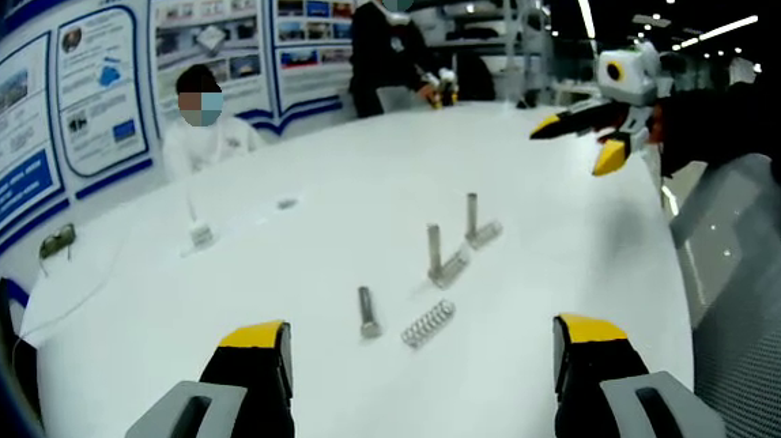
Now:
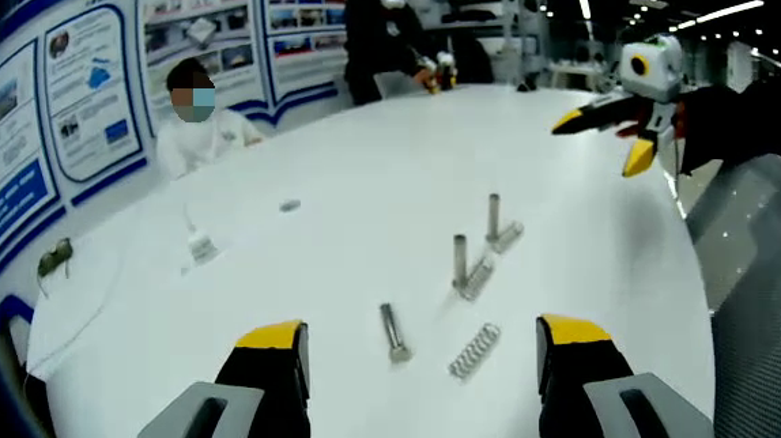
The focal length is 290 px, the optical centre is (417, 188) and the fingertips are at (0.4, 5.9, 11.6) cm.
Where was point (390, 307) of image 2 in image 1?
[367, 289]
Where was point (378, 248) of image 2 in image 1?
[364, 241]
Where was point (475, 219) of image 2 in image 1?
[456, 219]
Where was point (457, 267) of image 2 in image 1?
[432, 257]
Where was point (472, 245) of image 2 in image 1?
[448, 239]
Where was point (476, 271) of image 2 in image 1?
[451, 263]
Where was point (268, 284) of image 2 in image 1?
[260, 269]
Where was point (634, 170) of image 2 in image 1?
[605, 169]
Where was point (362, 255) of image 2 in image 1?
[348, 247]
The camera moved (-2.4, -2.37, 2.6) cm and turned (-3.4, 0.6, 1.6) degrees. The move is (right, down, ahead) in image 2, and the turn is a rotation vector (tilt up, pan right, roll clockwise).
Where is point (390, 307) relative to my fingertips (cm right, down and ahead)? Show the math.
Match in image 1: (367, 289)
Lens distortion: small
Corrected for the turn = (367, 289) rotated by (3.4, -0.6, -1.6) degrees = (367, 272)
Shift in y = 272 - 307 = -35 px
Pixels from centre = 272 - 188 = 84 px
Depth = (focal length * move down - pixels from centre * move ahead) / shift = (290 * (-2.37) - 84 * 2.6) / (-35) = (-687.3 - 218.4) / (-35) = -905.7 / (-35) = 25.9 cm
Right of the camera ≈ -2.5 cm
Down from the camera ≈ 11.4 cm
From the fingertips = (right, down, depth) - fingertips = (-2.5, 11.4, 25.9) - (0.4, 5.9, 11.6) = (-2.9, 5.5, 14.3) cm
Would the fingertips close on that exact spot? no
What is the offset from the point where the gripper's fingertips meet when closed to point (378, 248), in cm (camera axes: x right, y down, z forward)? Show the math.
Match in image 1: (364, 241)
Lens distortion: small
Corrected for the turn = (364, 241) rotated by (3.4, -0.6, -1.6) degrees = (363, 225)
Shift in y = 225 - 248 = -23 px
Pixels from centre = 225 - 188 = 37 px
Depth = (focal length * move down - pixels from centre * move ahead) / shift = (290 * (-2.37) - 37 * 2.6) / (-23) = (-687.3 - 96.2) / (-23) = -783.5 / (-23) = 34.1 cm
Right of the camera ≈ -4.6 cm
Down from the camera ≈ 7.2 cm
From the fingertips = (right, down, depth) - fingertips = (-4.6, 7.2, 34.1) - (0.4, 5.9, 11.6) = (-5.0, 1.3, 22.5) cm
Would the fingertips close on that exact spot? no
